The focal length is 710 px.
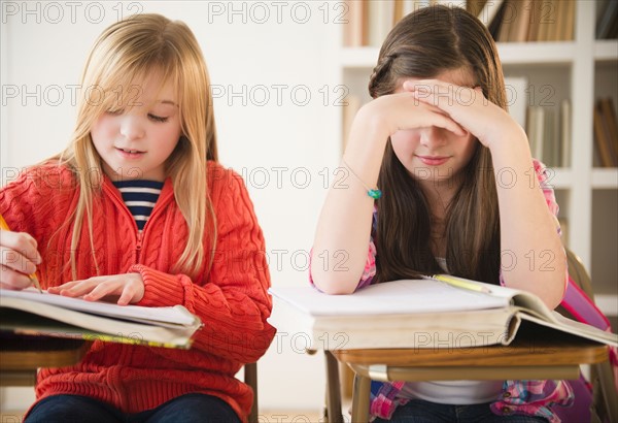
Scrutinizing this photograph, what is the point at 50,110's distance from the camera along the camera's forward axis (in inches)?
95.7

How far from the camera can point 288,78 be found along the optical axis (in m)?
2.44

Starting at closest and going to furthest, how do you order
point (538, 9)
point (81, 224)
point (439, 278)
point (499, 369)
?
1. point (499, 369)
2. point (439, 278)
3. point (81, 224)
4. point (538, 9)

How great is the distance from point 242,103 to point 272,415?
1087mm

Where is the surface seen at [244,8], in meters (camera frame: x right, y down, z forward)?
(-0.22, -0.69, 2.43)

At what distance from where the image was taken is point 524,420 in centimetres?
104

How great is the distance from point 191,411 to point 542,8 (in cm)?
163

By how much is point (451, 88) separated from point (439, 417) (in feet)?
1.60

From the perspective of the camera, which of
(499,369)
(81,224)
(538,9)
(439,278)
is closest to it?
(499,369)

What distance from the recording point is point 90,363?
1.13 meters

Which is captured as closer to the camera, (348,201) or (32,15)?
(348,201)

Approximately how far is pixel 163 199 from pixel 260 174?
124 centimetres

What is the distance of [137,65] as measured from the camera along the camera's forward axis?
120 cm

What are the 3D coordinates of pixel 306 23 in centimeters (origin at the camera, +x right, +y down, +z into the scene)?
(-1, -64, 243)

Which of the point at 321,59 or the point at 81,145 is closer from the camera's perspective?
the point at 81,145

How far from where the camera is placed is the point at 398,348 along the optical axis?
2.52 feet

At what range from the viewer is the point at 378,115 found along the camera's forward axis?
1020 mm

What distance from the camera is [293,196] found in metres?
2.50

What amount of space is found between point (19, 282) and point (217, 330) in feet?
1.01

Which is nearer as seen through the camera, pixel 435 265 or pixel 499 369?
pixel 499 369

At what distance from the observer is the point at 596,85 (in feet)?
7.60

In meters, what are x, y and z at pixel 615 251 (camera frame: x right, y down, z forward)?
(1.02, 0.13, 2.37)

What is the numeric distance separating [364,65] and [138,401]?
131cm
